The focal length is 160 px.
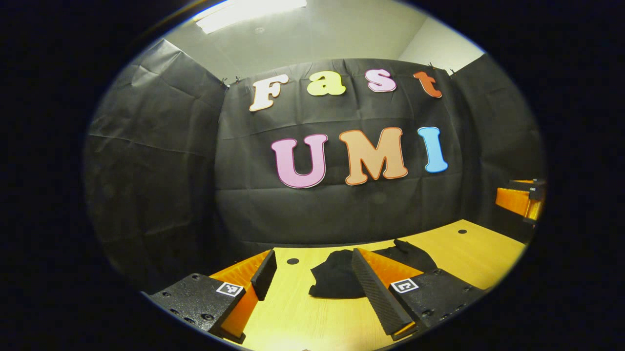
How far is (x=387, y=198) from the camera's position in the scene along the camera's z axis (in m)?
0.69

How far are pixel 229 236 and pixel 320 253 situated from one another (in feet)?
1.92

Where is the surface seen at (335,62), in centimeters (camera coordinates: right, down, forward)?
(15.1, -86.1, 74.5)

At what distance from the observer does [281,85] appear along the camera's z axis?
81.3 cm

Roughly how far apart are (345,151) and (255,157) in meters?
0.48

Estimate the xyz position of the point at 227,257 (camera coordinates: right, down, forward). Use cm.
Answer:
(-53.2, 57.0, 73.9)

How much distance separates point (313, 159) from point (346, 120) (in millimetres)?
284

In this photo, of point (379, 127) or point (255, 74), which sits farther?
point (255, 74)

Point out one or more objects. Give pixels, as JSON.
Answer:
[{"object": "table", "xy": [488, 253]}]

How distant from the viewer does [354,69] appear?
72.2 cm

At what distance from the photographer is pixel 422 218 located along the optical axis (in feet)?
2.15

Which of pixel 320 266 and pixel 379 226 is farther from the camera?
pixel 379 226

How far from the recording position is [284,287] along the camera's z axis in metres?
0.36

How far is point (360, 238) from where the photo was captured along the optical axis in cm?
70.4

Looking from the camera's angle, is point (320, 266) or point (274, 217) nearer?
point (320, 266)

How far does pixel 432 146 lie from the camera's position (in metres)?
0.65

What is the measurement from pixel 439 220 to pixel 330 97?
3.302ft

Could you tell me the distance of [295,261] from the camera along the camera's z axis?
53.5cm
